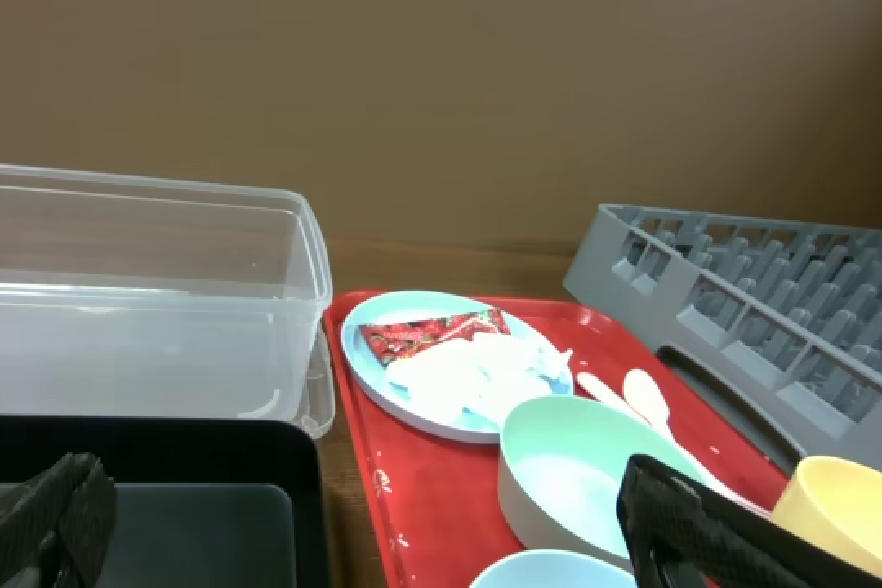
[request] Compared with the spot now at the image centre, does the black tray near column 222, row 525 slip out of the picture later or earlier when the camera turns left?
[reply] Later
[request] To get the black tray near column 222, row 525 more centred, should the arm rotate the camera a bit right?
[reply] No
